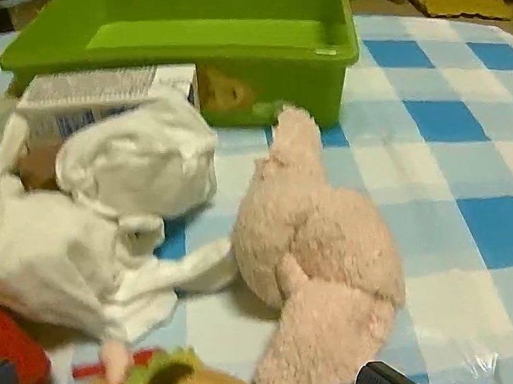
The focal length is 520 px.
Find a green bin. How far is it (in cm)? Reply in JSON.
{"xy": [265, 28], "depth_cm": 46.2}
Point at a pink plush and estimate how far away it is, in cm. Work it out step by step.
Location: (315, 249)
Opposite edges: (239, 270), (394, 245)
Apparent size = √((394 - 239)² + (270 - 245)²) = 157 px
Physical size ≈ 6.9 cm
Depth = focal length · physical size / apparent size = 520 · 6.9 / 157 = 22.9 cm
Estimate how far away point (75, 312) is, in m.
0.223
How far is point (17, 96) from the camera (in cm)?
36.5
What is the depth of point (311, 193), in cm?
21.8
